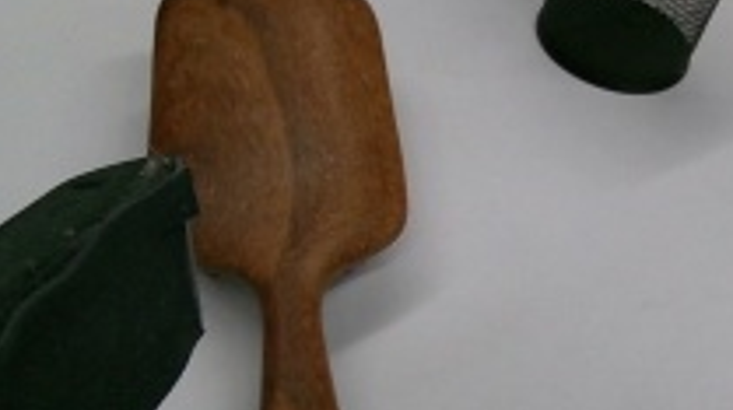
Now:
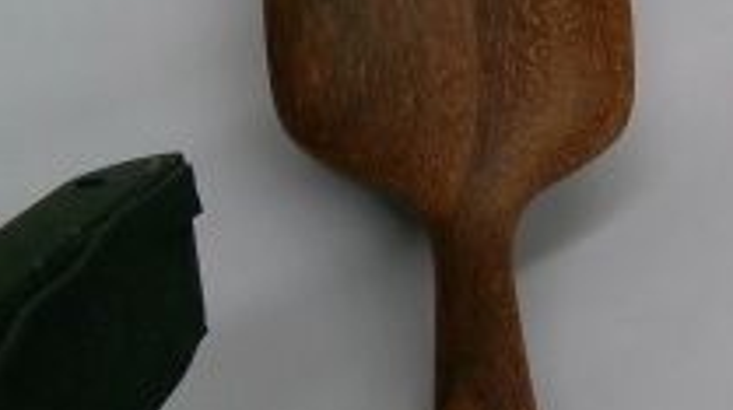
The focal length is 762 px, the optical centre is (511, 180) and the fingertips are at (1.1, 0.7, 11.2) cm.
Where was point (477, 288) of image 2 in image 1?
[292, 326]
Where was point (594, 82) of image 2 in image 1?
[374, 195]
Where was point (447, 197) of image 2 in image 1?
[269, 266]
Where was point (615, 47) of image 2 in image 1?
[389, 177]
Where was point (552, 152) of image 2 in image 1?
[346, 237]
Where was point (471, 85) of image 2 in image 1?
[286, 196]
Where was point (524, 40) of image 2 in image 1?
[323, 169]
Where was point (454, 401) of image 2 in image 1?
[274, 406]
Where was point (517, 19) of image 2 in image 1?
[319, 158]
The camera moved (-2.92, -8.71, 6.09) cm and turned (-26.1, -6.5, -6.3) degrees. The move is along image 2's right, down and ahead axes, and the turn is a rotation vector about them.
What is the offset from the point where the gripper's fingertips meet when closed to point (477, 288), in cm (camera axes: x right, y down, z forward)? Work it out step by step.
Same point in image 1: (292, 326)
Lens distortion: small
Without the rotation = (292, 326) rotated by (26.1, 6.5, 6.3) degrees = (385, -47)
Shift in y = -47 - 288 = -335 px
Pixels from centre = -47 - 180 = -227 px
Depth = (focal length · move down - pixels from centre · move ahead) / shift = (762 · (-8.71) - (-227) · 6.09) / (-335) = (-6637.02 - (-1382.43)) / (-335) = -5254.59 / (-335) = 15.7 cm
Right of the camera = (x - centre x) · depth / focal length = (477 - 511) · 15.7 / 762 = -0.7 cm
Down from the camera = (y - centre y) · depth / focal length = (288 - 180) · 15.7 / 762 = 2.2 cm
Offset = (right, down, depth) - fingertips = (-0.7, 2.2, 15.7) - (1.1, 0.7, 11.2) = (-1.8, 1.5, 4.5) cm
Between the fingers? no
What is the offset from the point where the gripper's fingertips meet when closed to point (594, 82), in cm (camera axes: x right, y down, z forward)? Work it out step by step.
Same point in image 1: (374, 195)
Lens distortion: small
Without the rotation = (374, 195) rotated by (26.1, 6.5, 6.3) degrees = (473, -184)
Shift in y = -184 - 82 = -266 px
Pixels from centre = -184 - 180 = -364 px
Depth = (focal length · move down - pixels from centre · move ahead) / shift = (762 · (-8.71) - (-364) · 6.09) / (-266) = (-6637.02 - (-2216.76)) / (-266) = -4420.26 / (-266) = 16.6 cm
Right of the camera = (x - centre x) · depth / focal length = (594 - 511) · 16.6 / 762 = 1.8 cm
Down from the camera = (y - centre y) · depth / focal length = (82 - 180) · 16.6 / 762 = -2.1 cm
Offset = (right, down, depth) - fingertips = (1.8, -2.1, 16.6) - (1.1, 0.7, 11.2) = (0.7, -2.8, 5.4) cm
Between the fingers? no
